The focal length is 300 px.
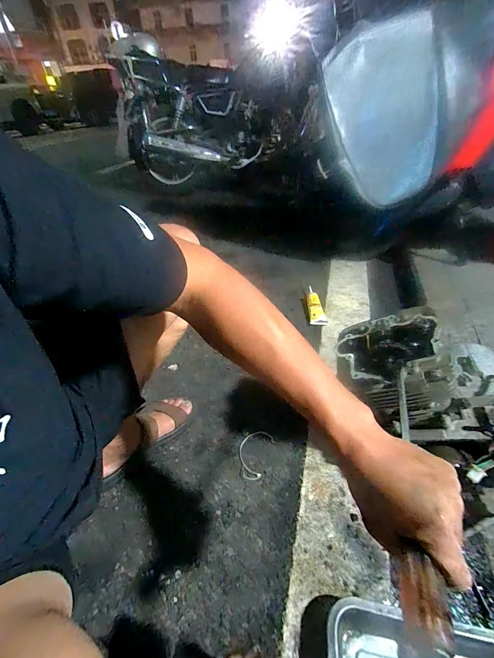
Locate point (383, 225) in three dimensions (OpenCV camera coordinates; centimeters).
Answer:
(52.9, -40.3, 114.7)

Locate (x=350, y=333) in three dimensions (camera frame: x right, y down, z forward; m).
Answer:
(0.185, 0.008, 0.528)

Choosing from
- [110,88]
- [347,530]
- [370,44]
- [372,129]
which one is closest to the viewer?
[347,530]

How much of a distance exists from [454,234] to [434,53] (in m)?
0.605

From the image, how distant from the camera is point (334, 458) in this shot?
24.37 inches

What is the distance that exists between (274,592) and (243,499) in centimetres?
14.4

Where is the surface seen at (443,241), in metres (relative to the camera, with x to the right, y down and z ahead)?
(0.789, -0.349, 1.185)

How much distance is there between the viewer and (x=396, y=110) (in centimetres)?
92.0

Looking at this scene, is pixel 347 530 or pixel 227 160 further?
pixel 227 160

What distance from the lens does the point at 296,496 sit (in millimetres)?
565

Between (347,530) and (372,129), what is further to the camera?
(372,129)

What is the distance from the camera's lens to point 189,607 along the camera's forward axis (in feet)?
1.480

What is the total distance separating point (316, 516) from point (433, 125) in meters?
1.080

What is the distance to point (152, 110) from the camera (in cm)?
188.5

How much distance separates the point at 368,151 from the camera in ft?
3.302

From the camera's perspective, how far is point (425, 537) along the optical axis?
8.85 inches

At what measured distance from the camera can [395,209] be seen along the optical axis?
108.1 centimetres

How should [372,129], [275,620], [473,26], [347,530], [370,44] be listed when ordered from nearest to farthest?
[275,620], [347,530], [473,26], [370,44], [372,129]

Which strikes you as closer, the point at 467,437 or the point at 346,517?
the point at 467,437

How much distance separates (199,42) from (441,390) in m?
2.199

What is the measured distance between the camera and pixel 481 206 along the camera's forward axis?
103.6cm

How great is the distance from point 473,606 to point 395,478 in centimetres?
41.1

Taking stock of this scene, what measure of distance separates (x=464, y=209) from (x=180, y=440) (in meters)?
1.208
